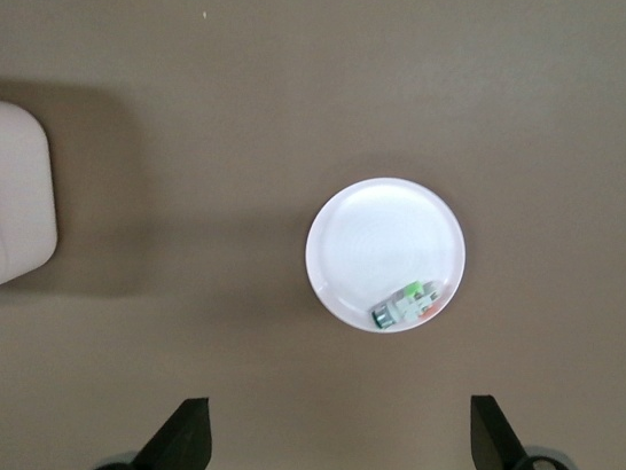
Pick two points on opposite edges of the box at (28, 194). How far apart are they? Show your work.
Real size ≈ 17.8 cm
Endpoints: (28, 112), (28, 271)
Apparent size = 271 - 112 = 159 px
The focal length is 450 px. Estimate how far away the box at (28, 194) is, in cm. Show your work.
Depth = focal length × real size / apparent size = 450 × 17.8 / 159 = 50.4 cm
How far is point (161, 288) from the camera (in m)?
0.555
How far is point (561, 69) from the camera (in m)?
0.478
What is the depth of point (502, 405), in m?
0.569
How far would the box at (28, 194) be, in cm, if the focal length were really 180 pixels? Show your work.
Depth = focal length × real size / apparent size = 180 × 17.8 / 159 = 20.2 cm
